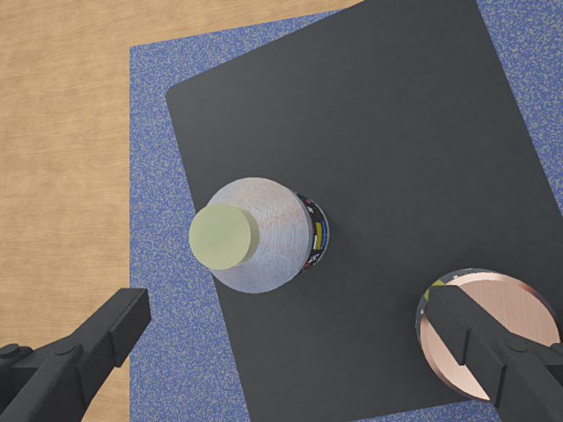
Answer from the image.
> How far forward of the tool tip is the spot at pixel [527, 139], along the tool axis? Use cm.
14.6 cm.
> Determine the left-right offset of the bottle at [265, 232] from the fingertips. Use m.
Probably 0.011 m to the left.
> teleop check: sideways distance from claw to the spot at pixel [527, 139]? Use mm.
178 mm to the right, more or less.
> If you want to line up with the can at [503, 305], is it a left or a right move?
Right!
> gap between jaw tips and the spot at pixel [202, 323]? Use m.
Around 0.207 m to the spot at pixel [202, 323].
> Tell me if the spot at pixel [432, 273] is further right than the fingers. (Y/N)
Y
